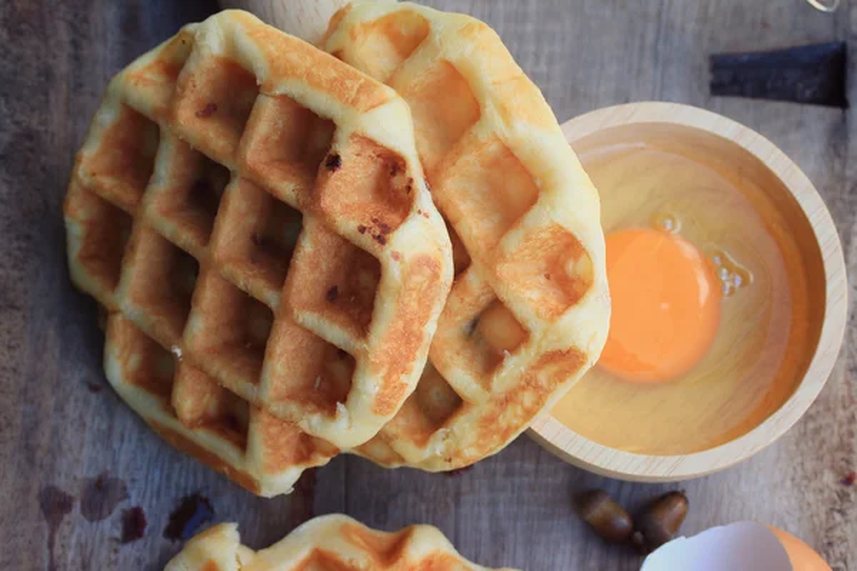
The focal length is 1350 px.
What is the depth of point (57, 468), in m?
0.36
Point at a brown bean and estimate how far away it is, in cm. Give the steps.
Pixel: (660, 521)
Edge pixels: (637, 546), (683, 493)
Size in pixels = sqrt((683 - 637)^2 + (546 - 493)^2) = 70 px
True size: about 2.0 cm
Depth = focal length * true size / size in pixels = 1350 * 2.0 / 70 = 38.6 cm
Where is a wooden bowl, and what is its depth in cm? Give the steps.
Pixel: (807, 240)
Edge pixels: (702, 474), (736, 123)
Size in pixels = sqrt((736 - 702)^2 + (474 - 123)^2) = 353 px
True size: about 9.3 cm
Depth = focal length * true size / size in pixels = 1350 * 9.3 / 353 = 35.6 cm
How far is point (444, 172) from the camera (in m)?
0.31
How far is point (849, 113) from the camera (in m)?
0.40
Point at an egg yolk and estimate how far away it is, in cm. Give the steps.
Pixel: (659, 306)
Edge pixels: (657, 381), (659, 230)
Size in pixels = sqrt((659 - 657)^2 + (381 - 230)^2) = 151 px
True size: about 4.2 cm
Depth = focal length * true size / size in pixels = 1350 * 4.2 / 151 = 37.5 cm
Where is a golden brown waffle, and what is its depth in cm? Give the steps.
Pixel: (259, 247)
Edge pixels: (207, 20), (297, 474)
Size in pixels = sqrt((297 - 207)^2 + (474 - 20)^2) = 463 px
True size: about 11.2 cm
Depth = focal length * true size / size in pixels = 1350 * 11.2 / 463 = 32.7 cm
